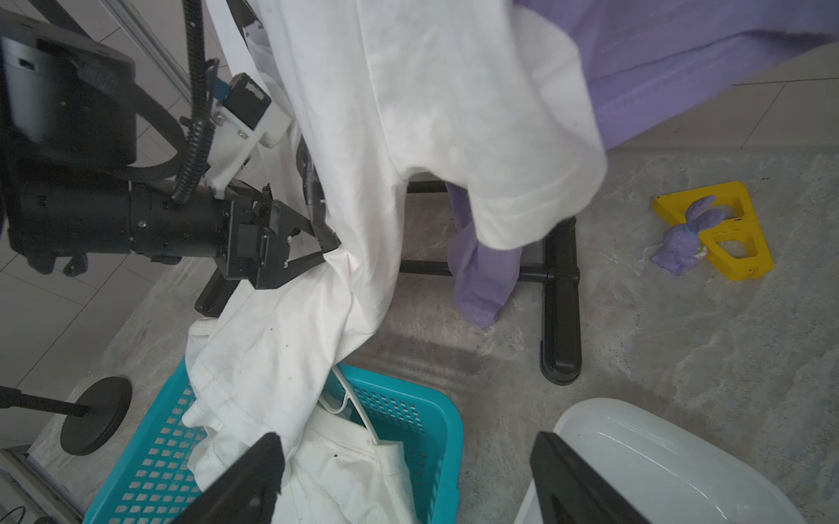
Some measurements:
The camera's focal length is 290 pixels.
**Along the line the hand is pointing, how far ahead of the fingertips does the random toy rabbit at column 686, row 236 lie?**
roughly 9.8 inches

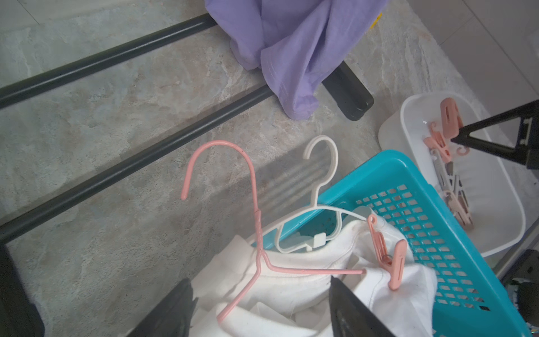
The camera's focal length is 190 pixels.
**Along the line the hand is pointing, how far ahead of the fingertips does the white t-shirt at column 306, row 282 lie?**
roughly 2.2 inches

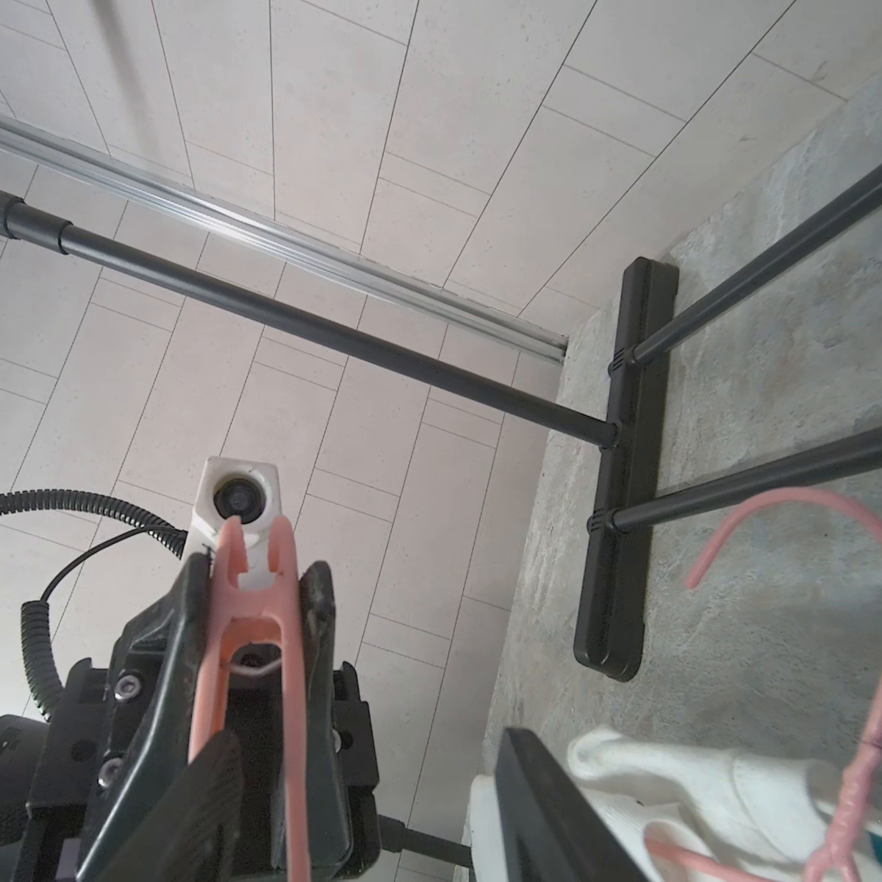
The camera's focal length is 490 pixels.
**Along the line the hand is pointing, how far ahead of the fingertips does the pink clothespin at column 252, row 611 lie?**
roughly 1.0 inches

